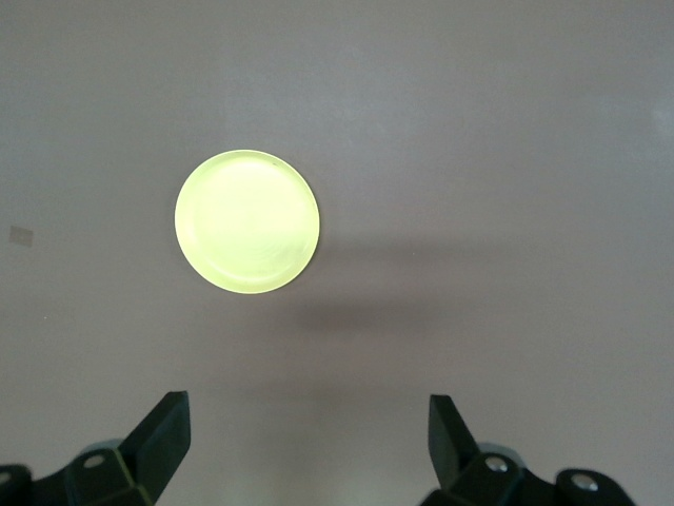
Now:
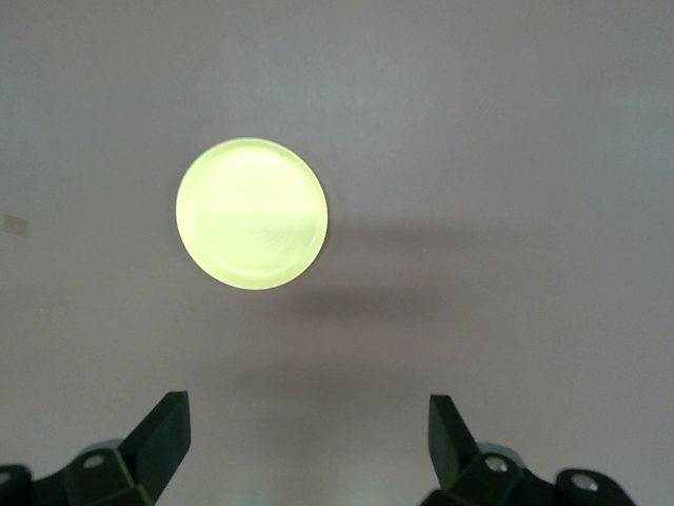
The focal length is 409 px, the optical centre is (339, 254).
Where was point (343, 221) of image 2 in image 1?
[335, 228]
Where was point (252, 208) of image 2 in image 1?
[247, 216]
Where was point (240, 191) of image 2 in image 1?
[236, 200]
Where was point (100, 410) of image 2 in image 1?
[102, 415]
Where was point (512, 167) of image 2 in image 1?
[495, 173]
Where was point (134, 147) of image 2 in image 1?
[134, 159]
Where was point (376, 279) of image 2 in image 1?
[368, 283]
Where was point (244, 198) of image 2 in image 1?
[240, 207]
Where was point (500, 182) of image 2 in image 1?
[484, 188]
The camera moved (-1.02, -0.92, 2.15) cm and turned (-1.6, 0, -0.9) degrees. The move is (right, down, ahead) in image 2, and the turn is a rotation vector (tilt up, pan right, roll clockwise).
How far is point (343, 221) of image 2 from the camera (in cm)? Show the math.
Same point in image 1: (335, 228)
Lens distortion: small
Without the rotation = (335, 228) rotated by (1.6, 0, 0.9) degrees = (335, 216)
Disparity in x = 335 − 343 = -8 px, too small to triangulate
Depth by eye ≈ 51.8 cm
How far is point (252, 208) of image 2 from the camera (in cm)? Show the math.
Same point in image 1: (247, 216)
Lens distortion: small
Without the rotation = (247, 216) rotated by (1.6, 0, 0.9) degrees = (247, 203)
Disparity in x = 247 − 252 = -5 px, too small to triangulate
Depth by eye ≈ 51.1 cm
